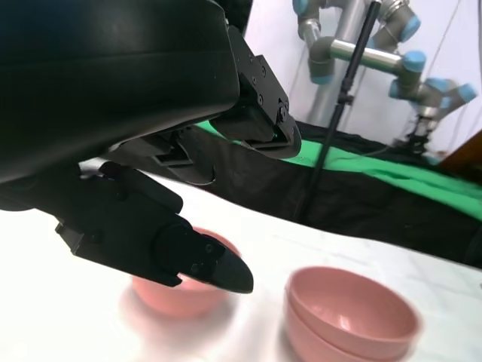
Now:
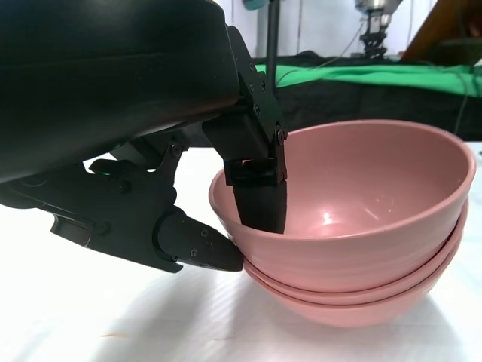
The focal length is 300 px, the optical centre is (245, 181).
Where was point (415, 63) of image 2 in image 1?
[449, 174]
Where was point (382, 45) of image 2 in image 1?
[423, 146]
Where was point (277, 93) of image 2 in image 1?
[322, 172]
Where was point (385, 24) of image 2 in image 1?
[432, 128]
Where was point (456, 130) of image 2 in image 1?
[467, 251]
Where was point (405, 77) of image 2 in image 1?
[435, 191]
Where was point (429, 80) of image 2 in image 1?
[456, 200]
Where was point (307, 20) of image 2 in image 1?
[361, 100]
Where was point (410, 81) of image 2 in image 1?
[438, 196]
